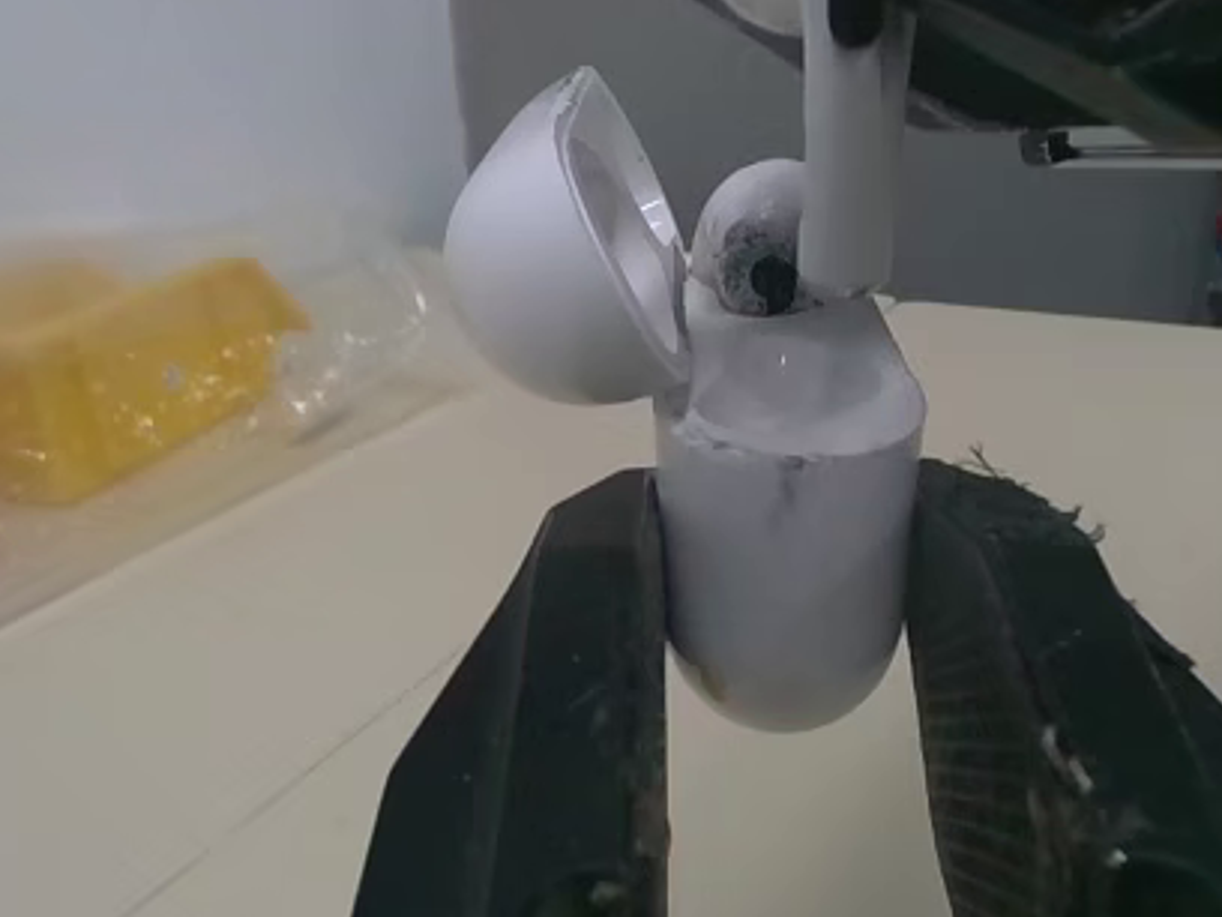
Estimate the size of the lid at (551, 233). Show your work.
Actual size: about 2.1 cm
Edges: (501, 133), (635, 401)
Size in pixels = sqrt((635 - 501)^2 + (401 - 133)^2) = 300 px
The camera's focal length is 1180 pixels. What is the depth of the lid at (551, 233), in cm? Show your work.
Distance = focal length * actual size / size in pixels = 1180 * 2.1 / 300 = 8.3 cm
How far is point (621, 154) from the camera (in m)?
0.088
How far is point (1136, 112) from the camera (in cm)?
7.2
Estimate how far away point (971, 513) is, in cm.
8.1
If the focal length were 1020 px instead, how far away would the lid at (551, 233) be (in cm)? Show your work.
Distance = focal length * actual size / size in pixels = 1020 * 2.1 / 300 = 7.1 cm
